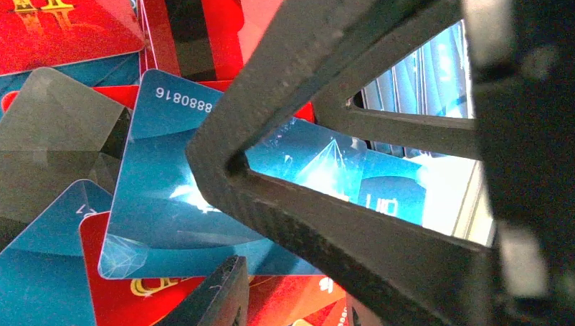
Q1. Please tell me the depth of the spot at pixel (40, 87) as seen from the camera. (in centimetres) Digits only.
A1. 7.1

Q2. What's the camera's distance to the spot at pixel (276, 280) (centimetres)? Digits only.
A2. 10.4

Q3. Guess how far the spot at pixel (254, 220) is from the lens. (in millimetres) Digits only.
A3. 62

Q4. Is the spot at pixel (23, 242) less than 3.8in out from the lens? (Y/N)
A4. Y

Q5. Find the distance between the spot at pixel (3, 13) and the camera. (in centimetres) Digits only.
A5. 7.0

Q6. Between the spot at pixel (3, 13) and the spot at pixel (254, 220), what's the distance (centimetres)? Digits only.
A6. 7.3

